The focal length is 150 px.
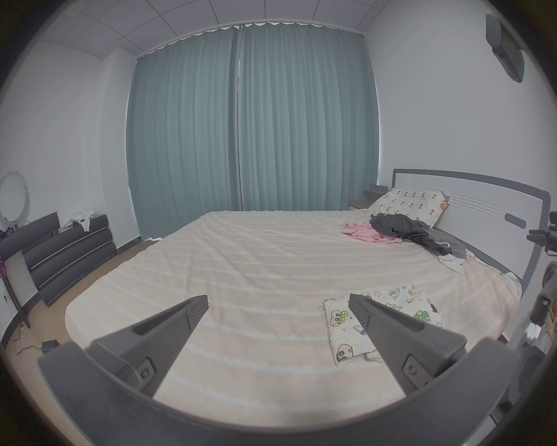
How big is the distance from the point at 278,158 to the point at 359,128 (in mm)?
1068

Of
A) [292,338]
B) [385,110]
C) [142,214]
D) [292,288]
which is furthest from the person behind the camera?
[142,214]

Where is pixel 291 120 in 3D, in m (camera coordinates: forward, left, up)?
(1.444, -0.149, 1.117)

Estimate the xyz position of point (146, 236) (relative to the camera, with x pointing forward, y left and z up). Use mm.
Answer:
(1801, 1975, -195)

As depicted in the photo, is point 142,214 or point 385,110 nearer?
point 385,110

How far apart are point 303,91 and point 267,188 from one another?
47.17 inches

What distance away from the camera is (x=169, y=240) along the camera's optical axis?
32.68 inches

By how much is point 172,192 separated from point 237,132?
109.5 centimetres

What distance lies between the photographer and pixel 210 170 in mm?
1580

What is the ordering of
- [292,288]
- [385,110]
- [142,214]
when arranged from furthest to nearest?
[142,214]
[385,110]
[292,288]

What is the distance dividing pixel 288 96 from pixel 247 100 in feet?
1.460

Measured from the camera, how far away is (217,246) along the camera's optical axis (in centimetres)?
75.7

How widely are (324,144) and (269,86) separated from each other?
0.907 m

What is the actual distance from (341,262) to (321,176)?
4.204ft

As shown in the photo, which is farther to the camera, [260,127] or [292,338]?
[260,127]

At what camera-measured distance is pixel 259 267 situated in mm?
579

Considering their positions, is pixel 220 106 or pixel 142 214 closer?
pixel 220 106

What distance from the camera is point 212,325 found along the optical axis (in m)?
0.313

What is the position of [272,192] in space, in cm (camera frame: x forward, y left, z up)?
(167.7, 6.2, 35.0)

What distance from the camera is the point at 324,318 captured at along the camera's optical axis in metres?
0.342

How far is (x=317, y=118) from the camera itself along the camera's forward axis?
4.696 feet

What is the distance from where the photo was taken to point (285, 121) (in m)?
1.443

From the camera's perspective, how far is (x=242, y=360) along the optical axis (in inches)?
9.14
